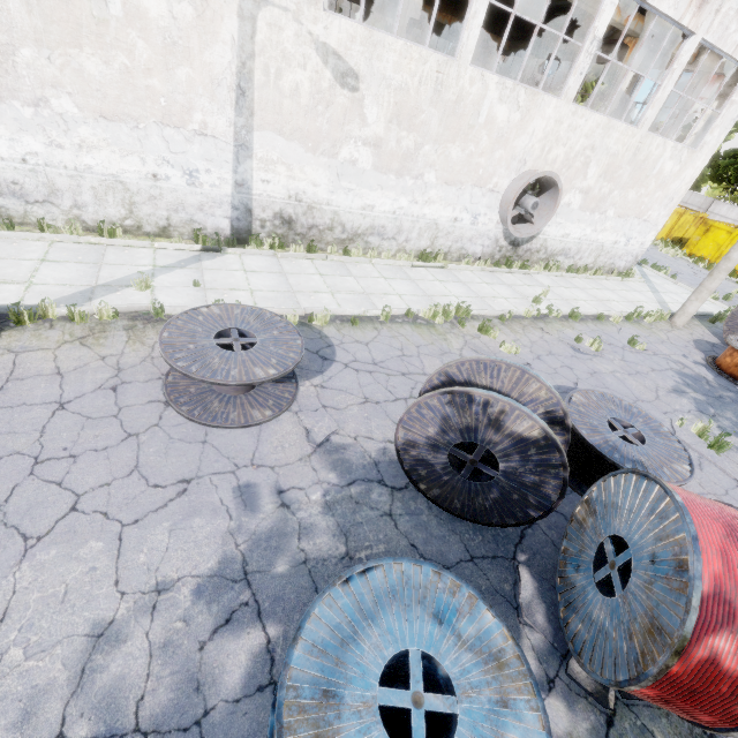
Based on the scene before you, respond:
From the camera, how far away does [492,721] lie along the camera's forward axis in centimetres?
277

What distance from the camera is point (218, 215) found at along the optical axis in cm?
986

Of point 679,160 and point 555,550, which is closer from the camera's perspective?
point 555,550

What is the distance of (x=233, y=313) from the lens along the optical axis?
20.4 feet

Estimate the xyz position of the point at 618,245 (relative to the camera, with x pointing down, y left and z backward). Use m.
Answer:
(-5.64, -11.36, -16.80)

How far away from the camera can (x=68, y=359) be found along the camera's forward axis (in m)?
5.72

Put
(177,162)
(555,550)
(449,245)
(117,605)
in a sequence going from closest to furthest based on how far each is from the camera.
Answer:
(117,605), (555,550), (177,162), (449,245)

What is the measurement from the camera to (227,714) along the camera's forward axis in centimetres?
310

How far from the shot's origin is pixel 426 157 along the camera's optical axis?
11.0m

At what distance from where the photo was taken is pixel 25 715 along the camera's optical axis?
2836 millimetres

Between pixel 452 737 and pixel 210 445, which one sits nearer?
pixel 452 737

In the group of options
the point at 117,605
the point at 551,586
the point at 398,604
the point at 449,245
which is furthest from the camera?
the point at 449,245

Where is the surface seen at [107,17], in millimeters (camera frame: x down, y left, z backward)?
(-6661, 4955, -7000)

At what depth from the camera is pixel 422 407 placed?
14.8 ft

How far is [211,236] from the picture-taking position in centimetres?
1015

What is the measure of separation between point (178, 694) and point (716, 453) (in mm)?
10158

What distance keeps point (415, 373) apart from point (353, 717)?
222 inches

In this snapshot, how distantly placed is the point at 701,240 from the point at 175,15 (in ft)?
112

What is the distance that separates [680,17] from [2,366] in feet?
62.4

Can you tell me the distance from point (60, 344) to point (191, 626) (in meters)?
4.97

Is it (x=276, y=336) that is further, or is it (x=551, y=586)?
(x=276, y=336)

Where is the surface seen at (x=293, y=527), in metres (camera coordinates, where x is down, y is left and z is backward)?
(1.92, 0.92, -4.48)

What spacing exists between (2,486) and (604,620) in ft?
21.4
